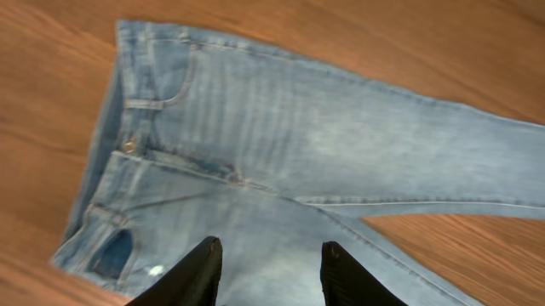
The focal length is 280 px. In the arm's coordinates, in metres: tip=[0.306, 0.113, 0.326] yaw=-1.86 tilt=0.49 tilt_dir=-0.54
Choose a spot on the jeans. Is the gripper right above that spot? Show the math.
Jeans: pixel (258, 147)
Spot straight below the gripper: (243, 179)
Error right in the image ≈ 0.022 m
Error up in the image ≈ 0.050 m
Image right, in the arm's axes = (cos(yaw), sin(yaw)) = (cos(-1.86), sin(-1.86)) = (-0.285, -0.958)
Image up, in the arm's axes = (-sin(yaw), cos(yaw)) = (0.958, -0.285)
Move = error right * image right + error up * image up = 0.022 * (-0.285, -0.958) + 0.050 * (0.958, -0.285) = (0.042, -0.035) m
Target = tip + move = (0.306, 0.113) + (0.042, -0.035) = (0.348, 0.078) m
Length of the move = sqrt(0.042^2 + (-0.035)^2) = 0.055 m
Lined up (within 0.02 m)? 0.055 >= 0.02, so no
